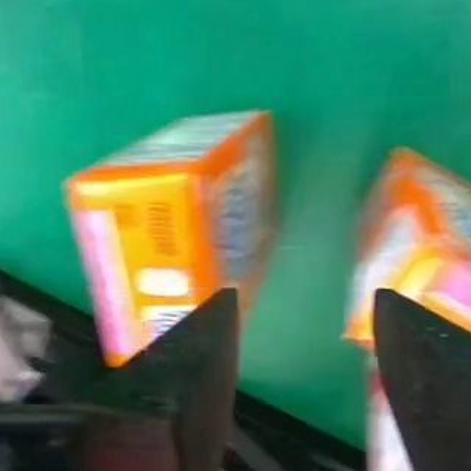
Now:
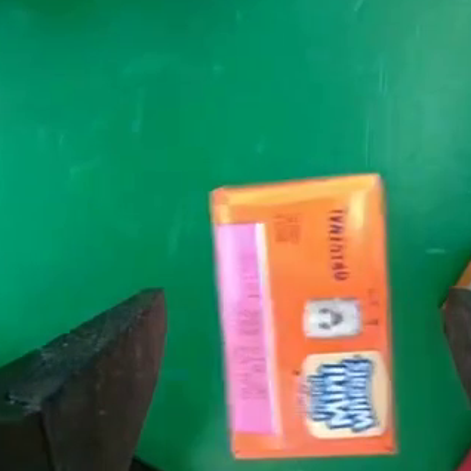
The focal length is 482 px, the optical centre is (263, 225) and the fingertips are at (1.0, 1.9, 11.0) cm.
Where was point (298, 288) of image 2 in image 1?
[137, 260]
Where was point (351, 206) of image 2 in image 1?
[172, 198]
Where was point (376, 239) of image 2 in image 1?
[193, 226]
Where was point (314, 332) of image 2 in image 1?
[150, 291]
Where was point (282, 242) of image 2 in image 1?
[123, 225]
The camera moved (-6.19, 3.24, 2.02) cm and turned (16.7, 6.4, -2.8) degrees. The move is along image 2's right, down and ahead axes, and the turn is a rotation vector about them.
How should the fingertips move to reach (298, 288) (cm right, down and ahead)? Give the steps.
Same point in image 1: (137, 260)
Lens distortion: small
Without the rotation = (137, 260) rotated by (-16.7, -6.4, 2.8) degrees = (61, 405)
Disparity in x = 61 - 298 = -237 px
Pixels from centre = 61 - 263 = -202 px
Depth = (focal length · move right - pixels from centre · move ahead) / disparity = (482 · (-6.19) - (-202) · 2.02) / (-237) = (-2983.58 - (-408.04)) / (-237) = -2575.54 / (-237) = 10.9 cm
Right of the camera = (x - centre x) · depth / focal length = (298 - 263) · 10.9 / 482 = 0.8 cm
Down from the camera = (y - centre y) · depth / focal length = (288 - 225) · 10.9 / 482 = 1.4 cm
From the fingertips = (right, down, depth) - fingertips = (0.8, 1.4, 10.9) - (1.0, 1.9, 11.0) = (-0.2, -0.5, -0.1) cm
Would closing now pinch that exact spot? yes
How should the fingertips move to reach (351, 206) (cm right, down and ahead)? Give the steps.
Same point in image 1: (172, 198)
Lens distortion: small
Without the rotation = (172, 198) rotated by (-16.7, -6.4, 2.8) degrees = (109, 336)
Disparity in x = 109 - 351 = -242 px
Pixels from centre = 109 - 263 = -154 px
Depth = (focal length · move right - pixels from centre · move ahead) / disparity = (482 · (-6.19) - (-154) · 2.02) / (-242) = (-2983.58 - (-311.08)) / (-242) = -2672.5 / (-242) = 11.0 cm
Right of the camera = (x - centre x) · depth / focal length = (351 - 263) · 11.0 / 482 = 2.0 cm
Down from the camera = (y - centre y) · depth / focal length = (206 - 225) · 11.0 / 482 = -0.4 cm
From the fingertips = (right, down, depth) - fingertips = (2.0, -0.4, 11.0) - (1.0, 1.9, 11.0) = (1.0, -2.3, 0.0) cm
Would closing now pinch that exact spot? no
